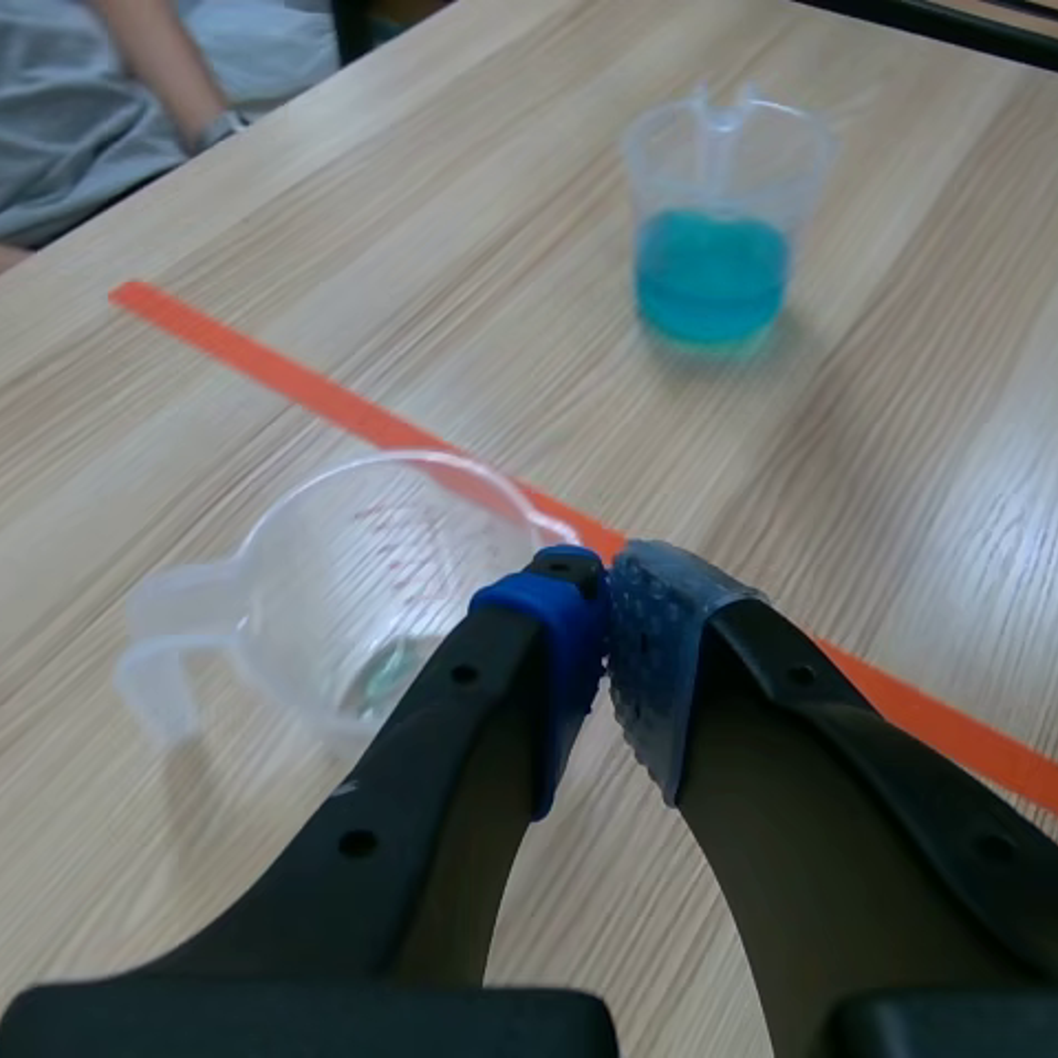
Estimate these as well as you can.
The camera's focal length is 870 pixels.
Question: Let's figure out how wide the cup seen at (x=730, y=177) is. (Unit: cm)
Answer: Best guess: 7.9 cm.

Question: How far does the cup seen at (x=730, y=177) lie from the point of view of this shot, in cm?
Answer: I'd estimate 43.8 cm.

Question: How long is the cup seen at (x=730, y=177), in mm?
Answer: My estimate is 113 mm.

